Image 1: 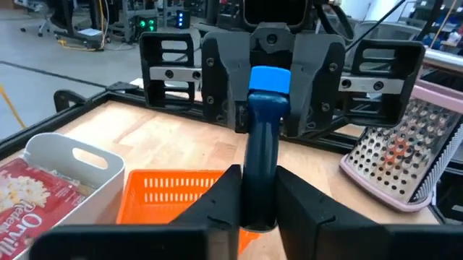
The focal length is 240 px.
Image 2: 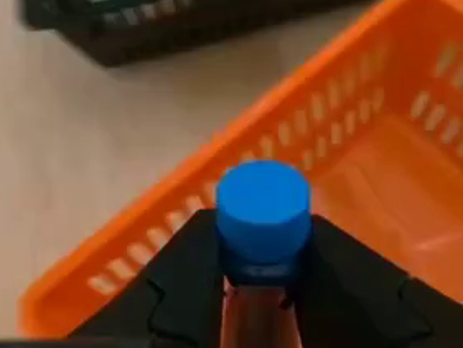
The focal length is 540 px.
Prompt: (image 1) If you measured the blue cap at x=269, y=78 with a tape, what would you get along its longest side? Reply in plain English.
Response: Probably 0.017 metres.

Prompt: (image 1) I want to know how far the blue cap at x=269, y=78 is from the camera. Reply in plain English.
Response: I'd say 0.099 metres.

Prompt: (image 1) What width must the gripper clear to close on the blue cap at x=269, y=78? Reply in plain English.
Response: Best guess: 0.011 metres.

